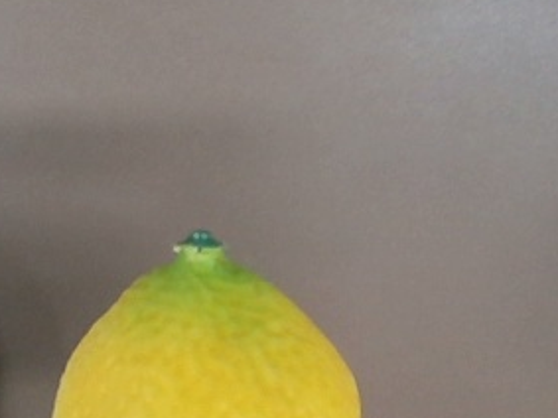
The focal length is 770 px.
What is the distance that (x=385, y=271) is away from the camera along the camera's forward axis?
15.85 inches

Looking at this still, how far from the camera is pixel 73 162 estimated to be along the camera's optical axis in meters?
0.39

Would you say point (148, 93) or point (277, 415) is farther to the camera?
point (148, 93)

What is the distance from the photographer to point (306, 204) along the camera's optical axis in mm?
396

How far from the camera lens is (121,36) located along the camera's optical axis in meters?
0.38

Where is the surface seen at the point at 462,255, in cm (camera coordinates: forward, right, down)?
(40.1, 9.5, 2.4)

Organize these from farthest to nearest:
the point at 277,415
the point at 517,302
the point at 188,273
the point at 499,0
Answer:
the point at 517,302 → the point at 499,0 → the point at 188,273 → the point at 277,415

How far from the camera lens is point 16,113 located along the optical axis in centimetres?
38.5

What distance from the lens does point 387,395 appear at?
1.363 ft

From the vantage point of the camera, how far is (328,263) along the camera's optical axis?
0.40 m

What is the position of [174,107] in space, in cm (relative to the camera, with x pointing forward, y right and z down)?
(38.6, -5.3, -5.2)

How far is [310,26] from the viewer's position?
37.9 cm

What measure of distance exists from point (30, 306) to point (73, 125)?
100 mm

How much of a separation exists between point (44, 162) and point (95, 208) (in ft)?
0.12

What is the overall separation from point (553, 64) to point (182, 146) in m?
0.19

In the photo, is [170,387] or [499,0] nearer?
[170,387]

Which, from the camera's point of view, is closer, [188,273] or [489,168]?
[188,273]

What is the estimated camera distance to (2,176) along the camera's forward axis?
1.284ft

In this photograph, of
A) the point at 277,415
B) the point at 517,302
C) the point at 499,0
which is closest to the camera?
the point at 277,415

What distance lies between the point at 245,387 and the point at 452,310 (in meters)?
0.30

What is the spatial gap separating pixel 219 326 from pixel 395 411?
30.5 centimetres

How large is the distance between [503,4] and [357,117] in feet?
0.30

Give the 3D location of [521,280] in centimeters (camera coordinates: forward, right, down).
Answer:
(40.4, 12.7, 3.7)
